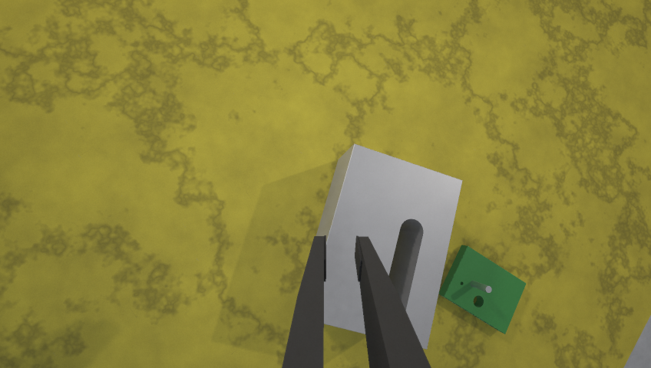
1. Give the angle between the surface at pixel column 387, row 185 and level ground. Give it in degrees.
0°
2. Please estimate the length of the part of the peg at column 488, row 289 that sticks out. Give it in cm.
2.4 centimetres
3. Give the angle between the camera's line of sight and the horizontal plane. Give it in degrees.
79°
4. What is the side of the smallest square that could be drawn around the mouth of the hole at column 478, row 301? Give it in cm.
1.3 centimetres
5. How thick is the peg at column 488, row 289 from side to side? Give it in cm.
0.7 centimetres
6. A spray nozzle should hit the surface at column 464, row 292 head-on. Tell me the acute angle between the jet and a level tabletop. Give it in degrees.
90°
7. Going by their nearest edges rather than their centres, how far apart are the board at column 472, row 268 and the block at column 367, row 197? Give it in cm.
4.8 centimetres
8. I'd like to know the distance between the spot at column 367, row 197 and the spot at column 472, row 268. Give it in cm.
17.8 centimetres
